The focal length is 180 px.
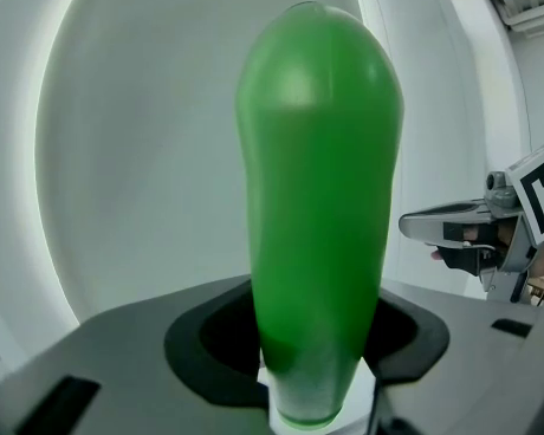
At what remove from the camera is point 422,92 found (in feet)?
0.732

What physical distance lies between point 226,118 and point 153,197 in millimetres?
190

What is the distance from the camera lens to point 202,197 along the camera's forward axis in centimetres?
31.5

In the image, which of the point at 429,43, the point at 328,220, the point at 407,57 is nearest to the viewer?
the point at 328,220

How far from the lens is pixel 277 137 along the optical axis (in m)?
0.046

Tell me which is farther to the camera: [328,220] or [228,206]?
[228,206]

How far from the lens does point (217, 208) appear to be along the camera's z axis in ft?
1.067

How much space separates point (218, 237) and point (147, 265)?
0.155 metres

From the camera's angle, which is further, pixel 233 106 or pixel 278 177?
pixel 233 106

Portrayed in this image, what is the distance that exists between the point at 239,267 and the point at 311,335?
0.317 meters

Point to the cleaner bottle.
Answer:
(317, 208)

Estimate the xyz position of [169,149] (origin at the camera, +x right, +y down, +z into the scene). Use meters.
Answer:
(-0.181, -0.111, 0.283)

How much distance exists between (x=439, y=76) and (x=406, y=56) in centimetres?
9.1

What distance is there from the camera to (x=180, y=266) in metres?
0.338

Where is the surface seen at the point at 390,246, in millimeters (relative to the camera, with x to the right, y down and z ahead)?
(294, 83, 390)

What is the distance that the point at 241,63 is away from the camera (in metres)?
0.261

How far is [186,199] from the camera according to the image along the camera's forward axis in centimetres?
31.0

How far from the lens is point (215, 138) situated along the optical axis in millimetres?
293
